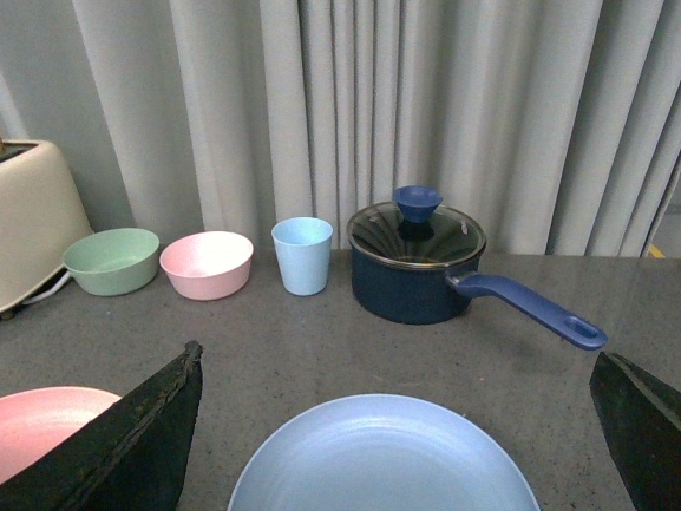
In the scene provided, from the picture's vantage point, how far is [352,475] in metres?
0.372

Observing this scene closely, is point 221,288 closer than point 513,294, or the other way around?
point 513,294

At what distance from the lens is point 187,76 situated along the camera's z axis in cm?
57.5

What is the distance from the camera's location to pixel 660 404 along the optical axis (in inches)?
3.10

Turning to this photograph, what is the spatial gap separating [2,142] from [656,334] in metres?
0.853

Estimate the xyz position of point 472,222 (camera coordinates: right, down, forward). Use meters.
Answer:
(0.166, -0.041, 0.584)

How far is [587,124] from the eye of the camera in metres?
0.596

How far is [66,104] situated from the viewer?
0.642m

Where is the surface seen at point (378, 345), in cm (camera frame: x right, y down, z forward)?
(4.2, 9.9, 51.6)

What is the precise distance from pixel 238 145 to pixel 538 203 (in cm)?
42.4

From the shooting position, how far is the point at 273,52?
555 mm

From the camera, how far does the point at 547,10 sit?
21.50 inches

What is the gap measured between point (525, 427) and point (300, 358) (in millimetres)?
230

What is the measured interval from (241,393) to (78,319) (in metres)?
0.244

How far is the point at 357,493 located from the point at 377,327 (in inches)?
8.35

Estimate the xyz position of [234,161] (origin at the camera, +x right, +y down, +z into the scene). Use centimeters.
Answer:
(-14.5, -12.9, 64.9)

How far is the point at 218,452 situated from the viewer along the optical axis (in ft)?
1.315

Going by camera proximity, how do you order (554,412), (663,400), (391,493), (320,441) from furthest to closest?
(554,412) → (320,441) → (391,493) → (663,400)

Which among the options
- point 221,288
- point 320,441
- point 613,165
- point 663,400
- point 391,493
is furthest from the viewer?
point 613,165

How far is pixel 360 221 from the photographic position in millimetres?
595

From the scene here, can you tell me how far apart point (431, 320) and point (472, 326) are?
4.8 centimetres

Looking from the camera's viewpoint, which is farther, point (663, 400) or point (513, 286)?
point (513, 286)

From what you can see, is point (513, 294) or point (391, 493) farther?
point (513, 294)
